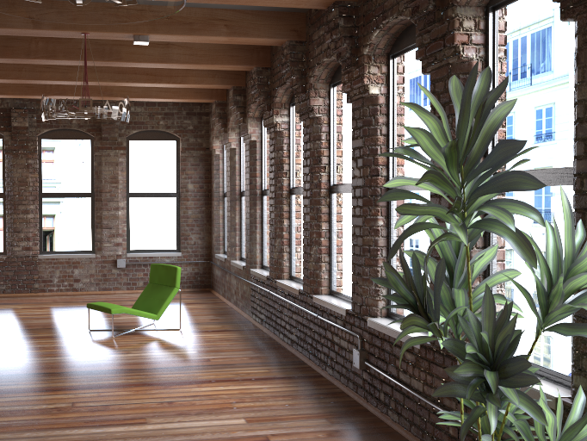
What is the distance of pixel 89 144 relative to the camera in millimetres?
13086

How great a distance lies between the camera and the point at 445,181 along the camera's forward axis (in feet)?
9.36

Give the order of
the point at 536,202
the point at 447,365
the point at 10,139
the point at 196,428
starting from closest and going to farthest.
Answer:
the point at 536,202
the point at 447,365
the point at 196,428
the point at 10,139

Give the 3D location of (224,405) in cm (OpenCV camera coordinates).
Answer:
(-54, 144, 591)

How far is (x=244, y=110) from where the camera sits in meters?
10.2

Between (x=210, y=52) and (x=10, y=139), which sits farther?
(x=10, y=139)

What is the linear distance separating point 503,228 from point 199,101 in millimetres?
9269

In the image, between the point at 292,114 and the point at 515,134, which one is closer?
the point at 515,134

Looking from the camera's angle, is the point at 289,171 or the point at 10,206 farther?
the point at 10,206

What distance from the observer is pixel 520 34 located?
4186 mm

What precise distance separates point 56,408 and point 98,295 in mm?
7116

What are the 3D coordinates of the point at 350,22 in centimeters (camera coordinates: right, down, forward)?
(44, -152, 592)

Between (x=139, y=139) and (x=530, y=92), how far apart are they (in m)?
10.0

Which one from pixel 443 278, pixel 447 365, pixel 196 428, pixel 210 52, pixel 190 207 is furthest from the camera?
pixel 190 207

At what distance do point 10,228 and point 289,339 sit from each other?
21.6 ft

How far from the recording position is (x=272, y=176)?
8896 millimetres

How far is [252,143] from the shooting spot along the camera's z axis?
33.4 feet

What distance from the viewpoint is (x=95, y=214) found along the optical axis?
13.0 meters

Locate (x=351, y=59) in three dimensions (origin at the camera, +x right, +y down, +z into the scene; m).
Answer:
(0.45, -1.25, 5.96)

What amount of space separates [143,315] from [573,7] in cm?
665

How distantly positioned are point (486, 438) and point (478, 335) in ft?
1.75

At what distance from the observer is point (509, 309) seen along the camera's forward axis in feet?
9.49

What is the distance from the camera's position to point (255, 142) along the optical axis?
1014cm
